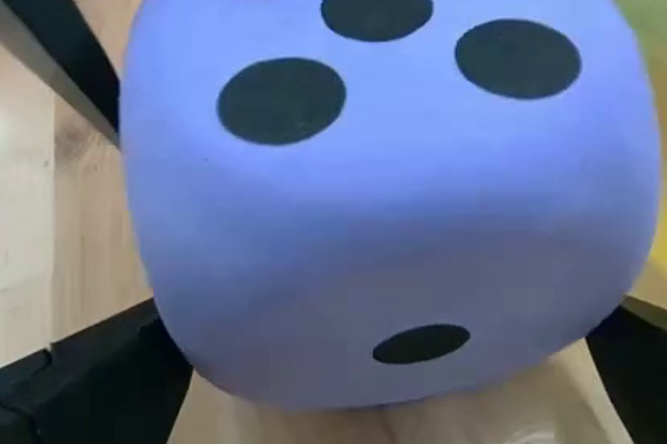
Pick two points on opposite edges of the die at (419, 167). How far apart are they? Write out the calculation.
True span ≈ 7.5 cm
Edges: (126, 167), (659, 167)
Apparent span = 659 - 126 = 533 px
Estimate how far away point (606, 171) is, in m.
0.07
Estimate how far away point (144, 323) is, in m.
0.08
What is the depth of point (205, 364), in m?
0.08
